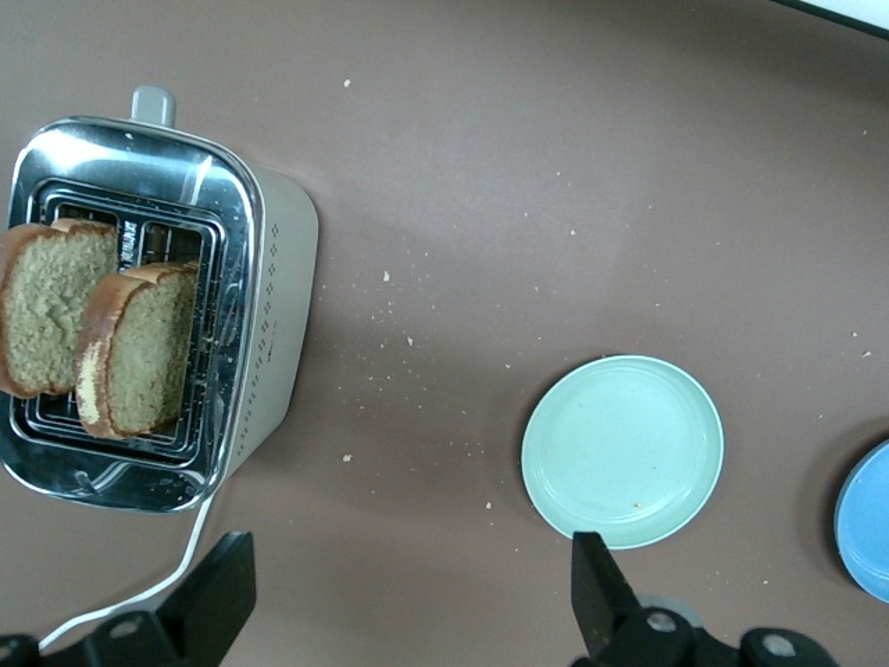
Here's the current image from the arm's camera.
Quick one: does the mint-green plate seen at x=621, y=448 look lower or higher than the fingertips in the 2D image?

In the 2D image, the mint-green plate seen at x=621, y=448 appears higher than the fingertips.

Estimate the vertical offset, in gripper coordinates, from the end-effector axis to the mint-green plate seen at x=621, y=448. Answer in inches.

Move 3.1 inches down.

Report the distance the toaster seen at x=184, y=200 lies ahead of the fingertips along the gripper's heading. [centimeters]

16.9 centimeters or so.

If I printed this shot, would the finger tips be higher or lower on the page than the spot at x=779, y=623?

In the shot, the finger tips appear higher than the spot at x=779, y=623.

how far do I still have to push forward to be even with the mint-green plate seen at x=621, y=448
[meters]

Estimated 0.370 meters.

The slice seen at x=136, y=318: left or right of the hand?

From what I can see, left.

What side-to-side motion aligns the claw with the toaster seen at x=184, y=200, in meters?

My estimate is 0.149 meters left.

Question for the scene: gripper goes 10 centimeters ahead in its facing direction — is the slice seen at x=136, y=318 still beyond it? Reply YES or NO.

YES

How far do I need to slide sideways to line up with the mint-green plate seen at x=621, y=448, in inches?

Roughly 7.2 inches right.

